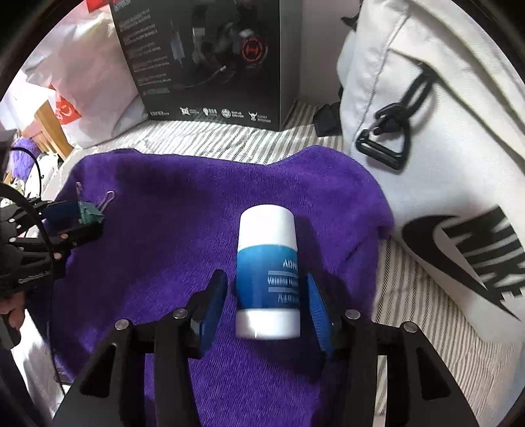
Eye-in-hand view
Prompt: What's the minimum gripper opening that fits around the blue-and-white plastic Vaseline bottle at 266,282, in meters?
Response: ~0.033 meters

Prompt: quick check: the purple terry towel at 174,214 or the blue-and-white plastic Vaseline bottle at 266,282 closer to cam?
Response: the blue-and-white plastic Vaseline bottle

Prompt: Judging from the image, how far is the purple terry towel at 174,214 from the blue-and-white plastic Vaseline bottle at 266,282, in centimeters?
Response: ~10.6 centimeters

